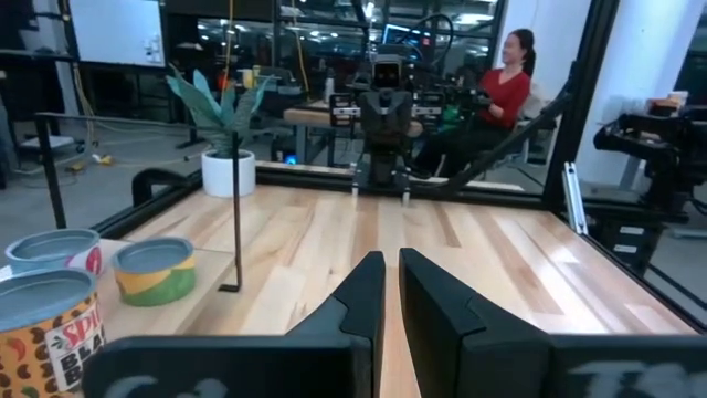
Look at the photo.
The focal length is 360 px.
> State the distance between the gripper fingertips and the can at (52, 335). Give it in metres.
Looks like 0.219 m.
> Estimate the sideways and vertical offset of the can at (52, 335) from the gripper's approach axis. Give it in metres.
Move 0.188 m left and 0.088 m down.
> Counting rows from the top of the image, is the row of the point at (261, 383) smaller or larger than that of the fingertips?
The row number is larger for the point at (261, 383).
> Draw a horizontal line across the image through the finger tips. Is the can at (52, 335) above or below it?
In the image, the can at (52, 335) is below the finger tips.
